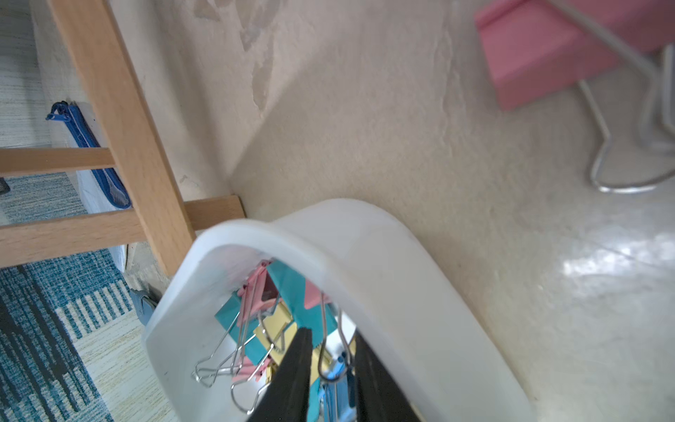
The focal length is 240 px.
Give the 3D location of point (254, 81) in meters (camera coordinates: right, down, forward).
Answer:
(-0.044, -0.066, 0.132)

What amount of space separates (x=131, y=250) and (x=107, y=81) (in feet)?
1.232

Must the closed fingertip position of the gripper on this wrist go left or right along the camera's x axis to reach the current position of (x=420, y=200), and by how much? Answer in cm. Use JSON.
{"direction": "right", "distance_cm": 3.6}

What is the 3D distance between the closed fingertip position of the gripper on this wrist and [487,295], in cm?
6.5

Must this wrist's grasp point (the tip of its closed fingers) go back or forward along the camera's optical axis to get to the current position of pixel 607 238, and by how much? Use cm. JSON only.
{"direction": "back", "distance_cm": 2.2}

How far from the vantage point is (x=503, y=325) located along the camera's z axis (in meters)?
0.097

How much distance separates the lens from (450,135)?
88 millimetres

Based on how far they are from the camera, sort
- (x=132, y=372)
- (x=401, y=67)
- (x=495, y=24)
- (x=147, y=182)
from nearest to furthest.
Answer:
(x=495, y=24) < (x=401, y=67) < (x=147, y=182) < (x=132, y=372)

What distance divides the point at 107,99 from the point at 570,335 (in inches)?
8.42

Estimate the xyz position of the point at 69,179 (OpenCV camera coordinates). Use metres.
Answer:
(-0.583, -0.061, 0.521)

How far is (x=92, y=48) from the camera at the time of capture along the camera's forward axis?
107 mm

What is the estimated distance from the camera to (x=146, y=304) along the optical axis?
14.52 inches

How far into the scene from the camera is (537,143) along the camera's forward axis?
75 millimetres

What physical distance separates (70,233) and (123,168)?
2.00 inches

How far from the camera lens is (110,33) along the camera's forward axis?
0.357 feet

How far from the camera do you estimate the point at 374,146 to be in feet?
0.344

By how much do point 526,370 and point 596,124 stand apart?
0.089 metres

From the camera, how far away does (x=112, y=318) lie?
509mm

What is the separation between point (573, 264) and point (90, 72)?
0.207m

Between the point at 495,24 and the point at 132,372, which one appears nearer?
the point at 495,24

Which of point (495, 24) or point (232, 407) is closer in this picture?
point (495, 24)

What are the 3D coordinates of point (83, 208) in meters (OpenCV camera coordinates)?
(-0.569, -0.002, 0.538)

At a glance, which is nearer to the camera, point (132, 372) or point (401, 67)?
point (401, 67)

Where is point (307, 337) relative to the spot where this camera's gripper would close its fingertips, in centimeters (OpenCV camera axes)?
(-1.0, -0.6, -0.7)

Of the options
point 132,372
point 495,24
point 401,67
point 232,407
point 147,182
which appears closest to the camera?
point 495,24

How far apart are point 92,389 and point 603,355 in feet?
2.387

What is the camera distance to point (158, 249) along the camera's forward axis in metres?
0.125
